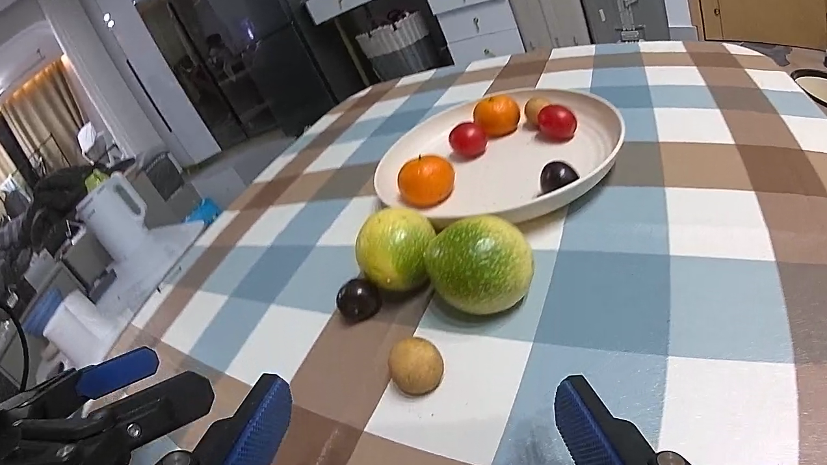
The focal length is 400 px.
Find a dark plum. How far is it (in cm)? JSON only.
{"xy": [357, 300], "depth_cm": 22.9}
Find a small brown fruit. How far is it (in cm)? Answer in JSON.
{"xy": [416, 366], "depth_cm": 17.6}
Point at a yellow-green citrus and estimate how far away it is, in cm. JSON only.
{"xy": [395, 249], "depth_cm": 21.3}
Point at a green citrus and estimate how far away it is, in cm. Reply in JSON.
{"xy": [480, 265], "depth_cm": 17.9}
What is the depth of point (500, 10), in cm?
141.6
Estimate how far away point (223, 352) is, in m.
0.272
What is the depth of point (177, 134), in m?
2.771
